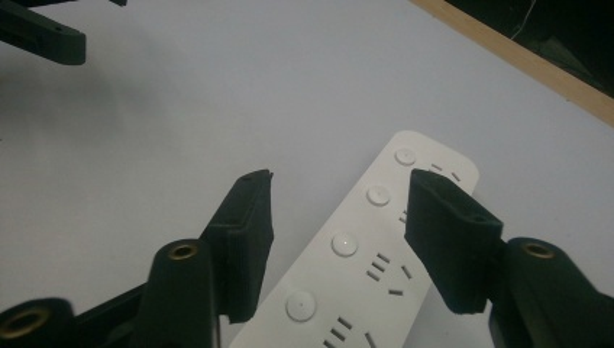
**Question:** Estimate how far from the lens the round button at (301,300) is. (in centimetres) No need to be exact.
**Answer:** approximately 16 centimetres

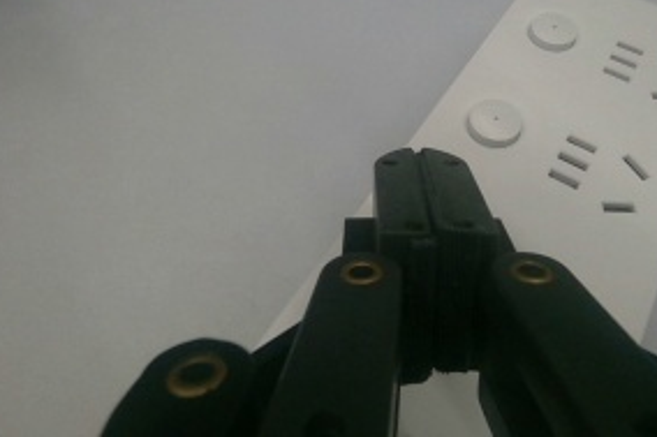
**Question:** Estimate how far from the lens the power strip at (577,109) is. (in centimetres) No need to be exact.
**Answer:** approximately 14 centimetres

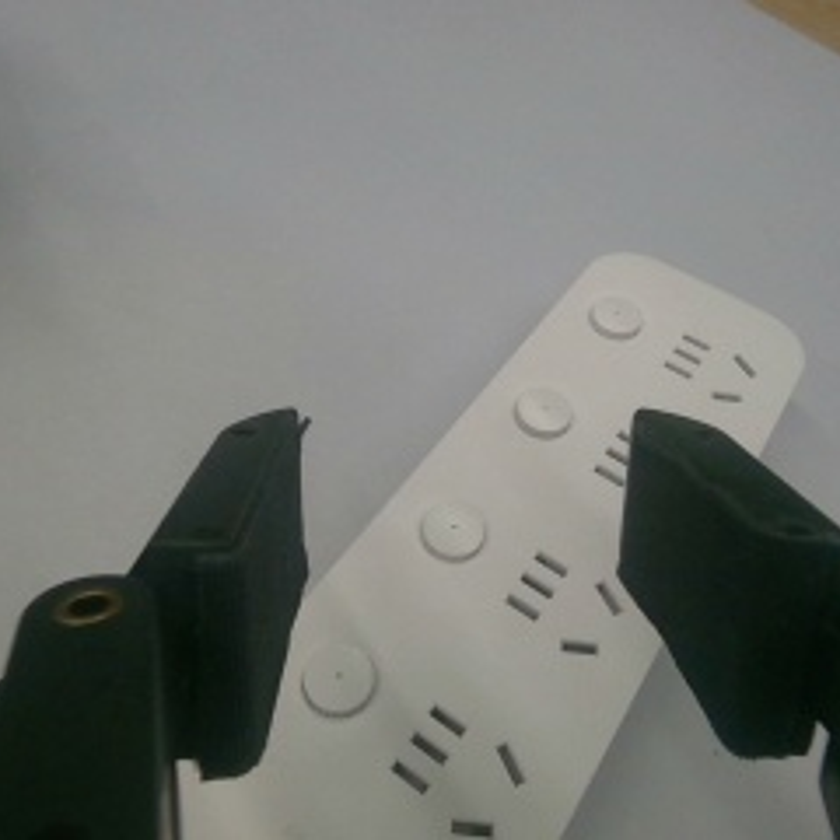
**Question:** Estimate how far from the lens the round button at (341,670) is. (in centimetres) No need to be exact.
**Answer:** approximately 15 centimetres

